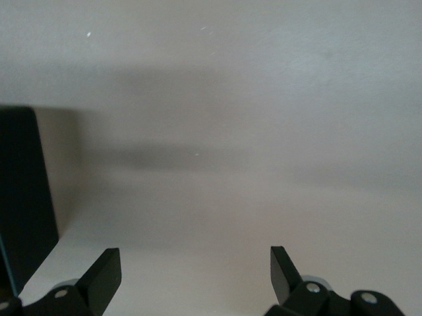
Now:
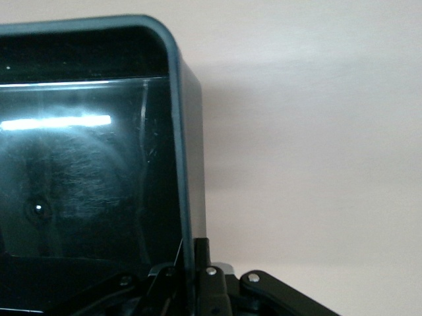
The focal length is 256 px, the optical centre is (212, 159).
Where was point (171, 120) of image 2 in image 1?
out of view
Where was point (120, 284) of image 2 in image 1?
on the gripper
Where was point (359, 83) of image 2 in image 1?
out of view
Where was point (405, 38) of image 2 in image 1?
out of view
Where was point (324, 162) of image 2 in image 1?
out of view
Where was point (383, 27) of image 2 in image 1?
out of view
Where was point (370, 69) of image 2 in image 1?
out of view
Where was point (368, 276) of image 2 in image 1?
out of view
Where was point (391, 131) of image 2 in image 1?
out of view
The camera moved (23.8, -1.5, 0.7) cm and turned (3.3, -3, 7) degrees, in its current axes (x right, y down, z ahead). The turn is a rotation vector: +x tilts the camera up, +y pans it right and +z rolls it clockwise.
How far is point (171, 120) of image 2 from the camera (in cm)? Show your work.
In image 1: out of view, so can't triangulate
Estimated depth ≈ 18.5 cm
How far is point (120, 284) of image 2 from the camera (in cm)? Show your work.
In image 1: it moves with the camera, so can't triangulate
Estimated depth ≈ 10.7 cm
